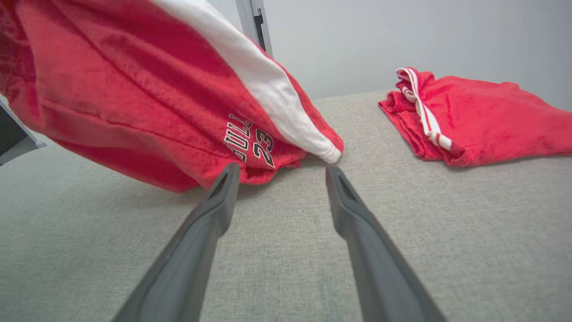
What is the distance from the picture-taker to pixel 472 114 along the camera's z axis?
0.770ft

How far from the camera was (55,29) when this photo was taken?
127 mm

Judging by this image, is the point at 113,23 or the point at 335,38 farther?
the point at 335,38

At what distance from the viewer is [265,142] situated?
20.9 centimetres

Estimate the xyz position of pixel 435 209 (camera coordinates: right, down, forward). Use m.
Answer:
(0.126, 0.043, 0.178)

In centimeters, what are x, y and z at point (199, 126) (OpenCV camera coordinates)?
(-7.0, -2.6, 17.9)

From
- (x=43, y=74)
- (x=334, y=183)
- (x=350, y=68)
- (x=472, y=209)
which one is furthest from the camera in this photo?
(x=350, y=68)

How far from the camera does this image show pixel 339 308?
139mm

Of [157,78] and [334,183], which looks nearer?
[334,183]

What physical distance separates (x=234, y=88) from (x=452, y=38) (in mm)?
642

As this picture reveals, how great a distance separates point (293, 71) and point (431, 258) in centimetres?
57.6

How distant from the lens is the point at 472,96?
254mm

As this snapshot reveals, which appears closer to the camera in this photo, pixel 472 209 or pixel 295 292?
pixel 295 292

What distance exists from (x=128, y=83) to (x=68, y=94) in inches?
1.40

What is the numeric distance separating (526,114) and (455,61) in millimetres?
452

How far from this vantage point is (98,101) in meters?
0.145

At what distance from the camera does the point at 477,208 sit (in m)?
0.173

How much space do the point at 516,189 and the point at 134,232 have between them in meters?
0.352

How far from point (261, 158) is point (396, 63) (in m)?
0.569

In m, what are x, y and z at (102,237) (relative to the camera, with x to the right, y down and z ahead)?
(-0.181, 0.080, 0.210)

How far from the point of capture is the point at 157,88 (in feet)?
0.529

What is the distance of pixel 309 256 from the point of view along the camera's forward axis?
0.166 meters

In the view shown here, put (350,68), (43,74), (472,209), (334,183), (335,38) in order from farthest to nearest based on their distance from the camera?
(350,68)
(335,38)
(472,209)
(43,74)
(334,183)
